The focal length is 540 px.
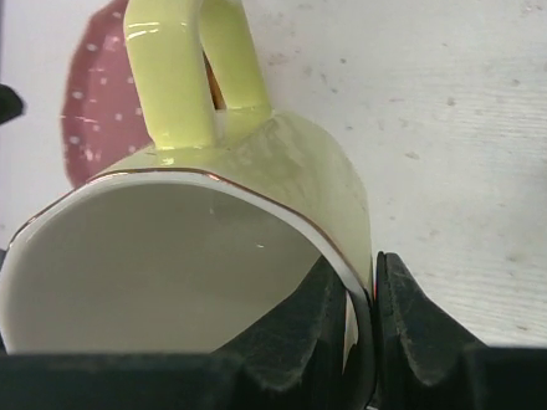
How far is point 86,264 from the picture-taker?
5.49 inches

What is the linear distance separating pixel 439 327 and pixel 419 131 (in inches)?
11.33

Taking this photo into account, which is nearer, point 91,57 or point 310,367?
point 310,367

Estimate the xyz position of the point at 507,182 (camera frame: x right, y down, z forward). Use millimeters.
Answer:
(145, -14, 316)

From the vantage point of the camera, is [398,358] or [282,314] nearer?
[398,358]

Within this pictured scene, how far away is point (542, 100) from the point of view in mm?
301

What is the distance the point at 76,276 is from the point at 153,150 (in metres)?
0.038

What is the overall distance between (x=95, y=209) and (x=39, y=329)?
3.1cm

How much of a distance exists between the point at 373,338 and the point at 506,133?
24.6cm

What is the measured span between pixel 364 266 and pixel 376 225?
0.265m

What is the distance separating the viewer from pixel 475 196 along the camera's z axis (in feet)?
1.084

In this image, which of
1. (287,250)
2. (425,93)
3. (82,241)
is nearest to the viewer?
(82,241)

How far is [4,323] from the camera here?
0.129m

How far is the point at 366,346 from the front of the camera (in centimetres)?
11.8

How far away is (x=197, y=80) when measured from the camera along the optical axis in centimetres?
11.6

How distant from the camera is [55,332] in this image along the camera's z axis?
13.9cm

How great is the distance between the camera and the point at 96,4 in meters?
0.605

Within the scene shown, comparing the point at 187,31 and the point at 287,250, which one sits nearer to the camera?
the point at 187,31

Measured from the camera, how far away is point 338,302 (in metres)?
0.105

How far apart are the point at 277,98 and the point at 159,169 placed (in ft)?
1.108

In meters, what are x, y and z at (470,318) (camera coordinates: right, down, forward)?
(0.127, 0.074, 0.334)

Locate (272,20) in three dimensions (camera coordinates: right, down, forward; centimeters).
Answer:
(0.1, -15.0, 44.2)

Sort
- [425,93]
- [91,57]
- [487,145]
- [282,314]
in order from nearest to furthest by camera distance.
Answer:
[282,314] < [487,145] < [425,93] < [91,57]
